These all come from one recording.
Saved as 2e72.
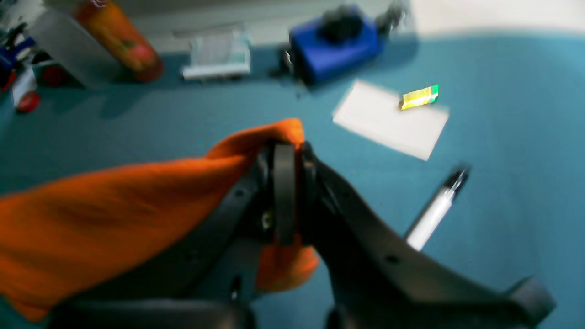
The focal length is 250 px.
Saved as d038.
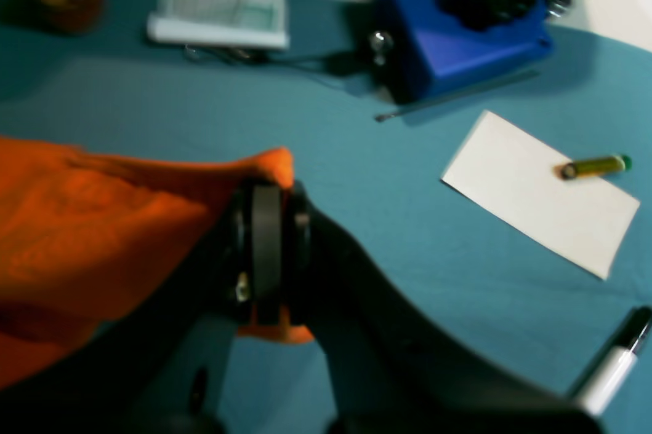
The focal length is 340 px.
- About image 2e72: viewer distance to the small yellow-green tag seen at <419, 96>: 349 mm
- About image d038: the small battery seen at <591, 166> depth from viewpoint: 261 mm
